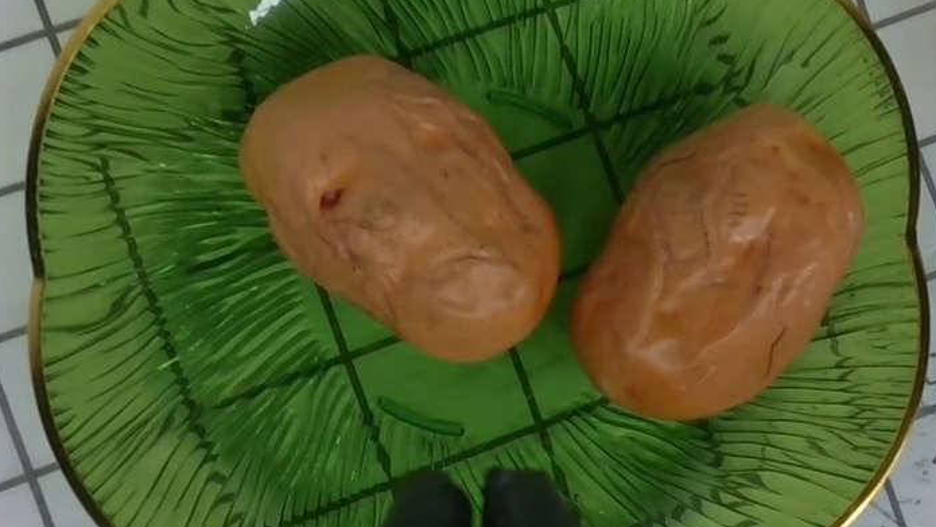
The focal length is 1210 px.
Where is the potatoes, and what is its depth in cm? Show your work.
Pixel: (402, 202)
Opposite edges: (262, 102), (549, 305)
Apparent size = √((549 − 262)² + (305 − 102)²) = 352 px
Real size ≈ 9.1 cm
Depth = focal length × real size ÷ apparent size = 1210 × 9.1 ÷ 352 = 31.3 cm
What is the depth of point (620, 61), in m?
0.372
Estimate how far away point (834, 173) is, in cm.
32.0
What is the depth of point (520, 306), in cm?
31.0
